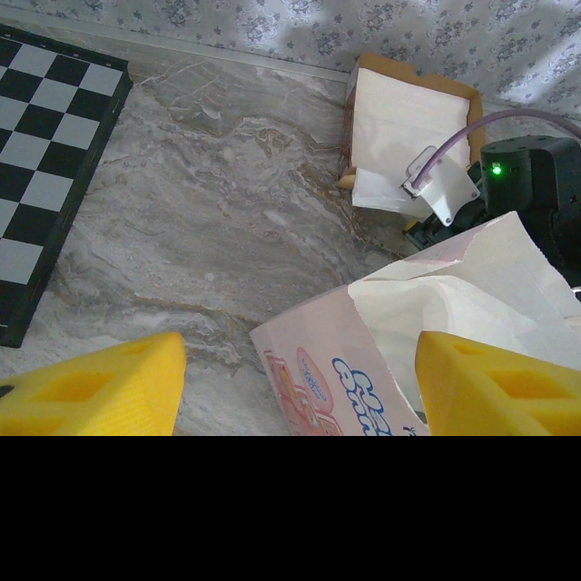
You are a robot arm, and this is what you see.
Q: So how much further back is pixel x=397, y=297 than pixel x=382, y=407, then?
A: 5.1 cm
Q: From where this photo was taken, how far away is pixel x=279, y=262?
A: 45.9 cm
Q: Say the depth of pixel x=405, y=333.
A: 22.1 cm
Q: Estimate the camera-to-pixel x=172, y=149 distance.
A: 47.9 cm
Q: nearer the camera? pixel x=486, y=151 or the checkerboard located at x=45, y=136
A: Pixel x=486, y=151
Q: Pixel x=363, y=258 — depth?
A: 48.9 cm
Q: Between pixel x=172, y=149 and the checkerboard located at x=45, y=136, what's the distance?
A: 14.3 cm
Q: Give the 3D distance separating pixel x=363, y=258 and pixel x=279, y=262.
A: 11.8 cm
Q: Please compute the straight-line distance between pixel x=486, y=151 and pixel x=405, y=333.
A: 18.6 cm
